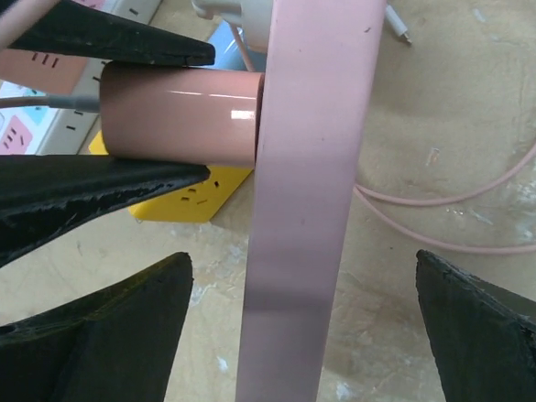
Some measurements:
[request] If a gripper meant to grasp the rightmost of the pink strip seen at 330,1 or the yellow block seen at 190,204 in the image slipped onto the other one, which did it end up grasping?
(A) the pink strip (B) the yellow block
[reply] B
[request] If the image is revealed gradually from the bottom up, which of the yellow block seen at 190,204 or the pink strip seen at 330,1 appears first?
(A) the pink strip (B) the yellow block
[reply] B
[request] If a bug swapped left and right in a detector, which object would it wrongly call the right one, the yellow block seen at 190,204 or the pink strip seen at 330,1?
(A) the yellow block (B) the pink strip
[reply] A
